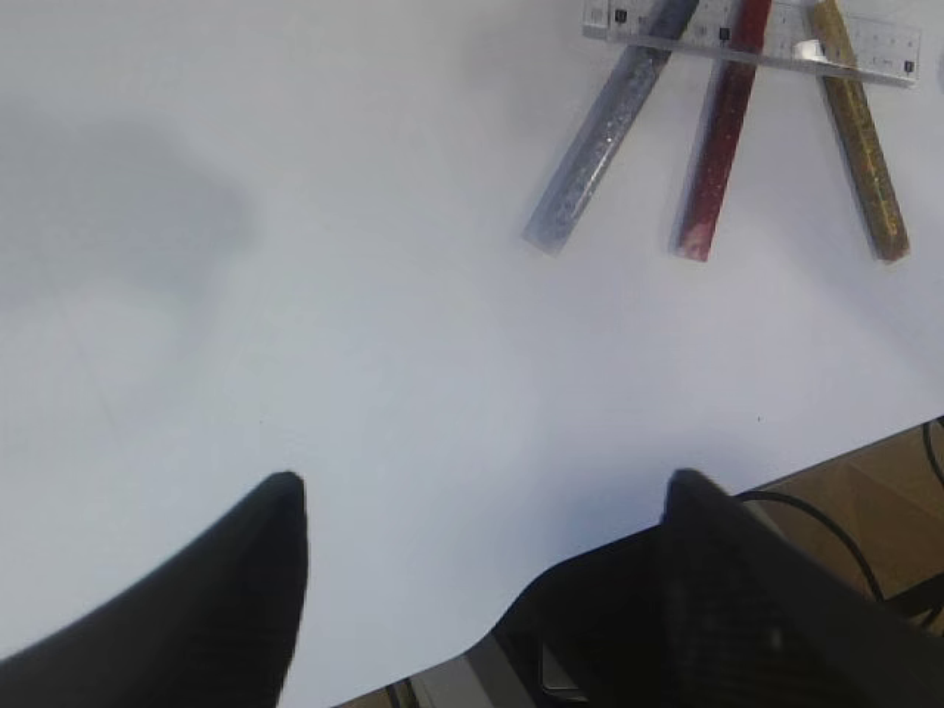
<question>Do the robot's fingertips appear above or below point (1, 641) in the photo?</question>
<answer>above</answer>
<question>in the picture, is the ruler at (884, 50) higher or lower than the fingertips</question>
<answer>higher</answer>
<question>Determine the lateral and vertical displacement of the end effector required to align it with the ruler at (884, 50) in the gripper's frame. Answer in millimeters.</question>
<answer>192 mm right, 72 mm up</answer>
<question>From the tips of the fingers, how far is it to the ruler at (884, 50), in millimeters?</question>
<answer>~341 mm</answer>
